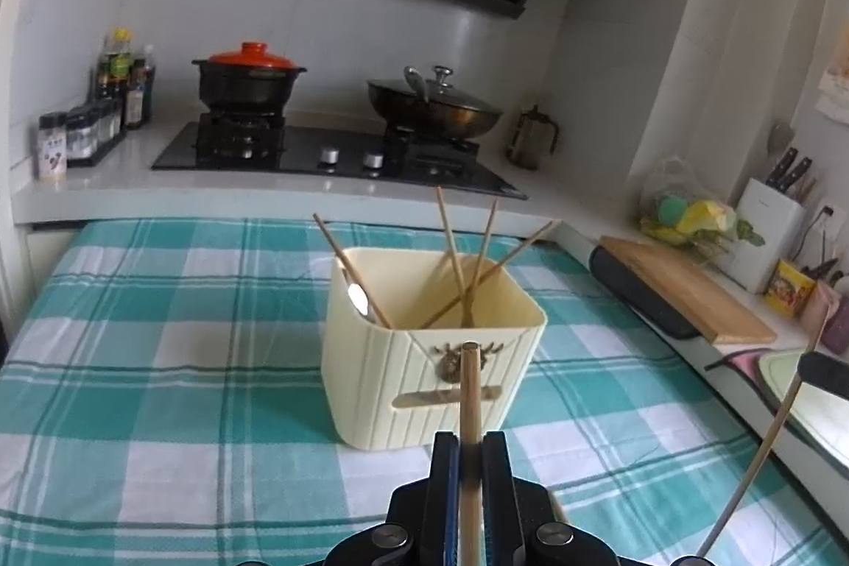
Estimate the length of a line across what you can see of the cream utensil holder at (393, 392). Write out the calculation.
Physical size ≈ 17.9 cm
Edges: (429, 442), (438, 251)
Size in pixels = √((438 − 429)² + (442 − 251)²) = 191 px
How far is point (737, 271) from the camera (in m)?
0.940
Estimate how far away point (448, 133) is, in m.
0.905
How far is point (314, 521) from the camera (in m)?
0.296
